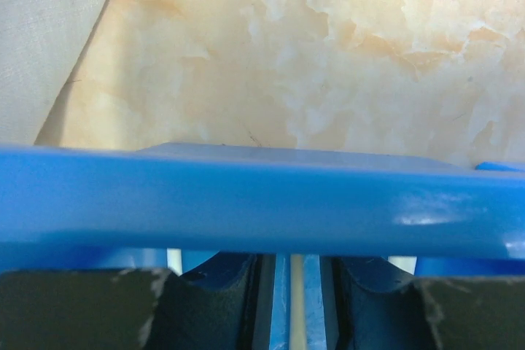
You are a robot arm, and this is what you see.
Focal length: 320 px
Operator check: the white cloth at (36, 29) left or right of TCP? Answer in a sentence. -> To center on the white cloth at (36, 29), the arm must translate left.
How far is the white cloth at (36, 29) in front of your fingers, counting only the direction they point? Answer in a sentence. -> The approach depth from the fingertips to the white cloth at (36, 29) is about 0.024 m.
